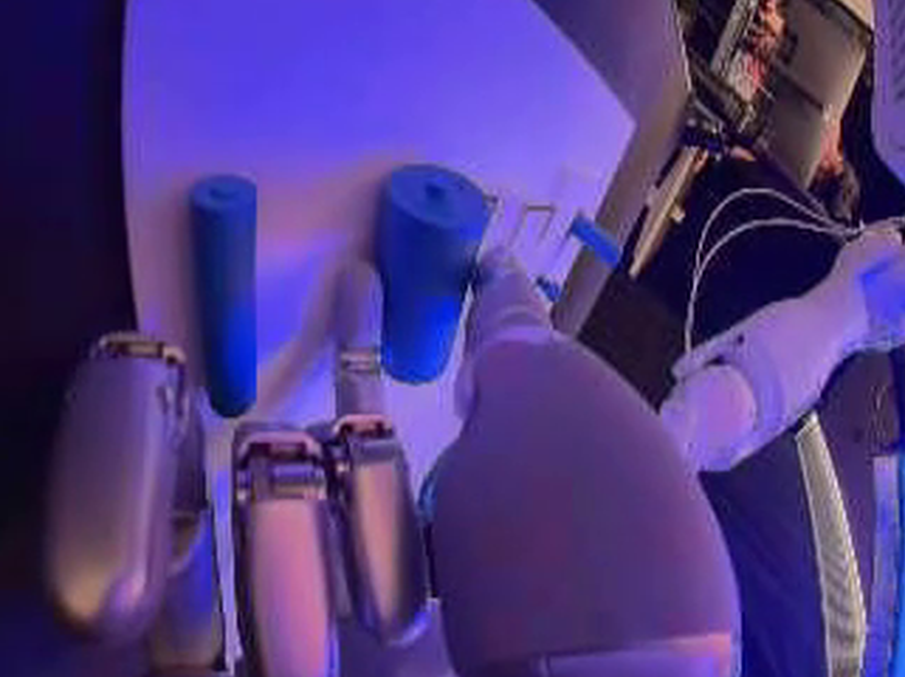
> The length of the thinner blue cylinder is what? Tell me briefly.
It measures roughly 2.0 inches.
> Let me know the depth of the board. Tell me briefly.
Depth: 2.7 inches.
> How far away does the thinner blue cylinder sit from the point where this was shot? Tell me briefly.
Depth: 2.9 inches.
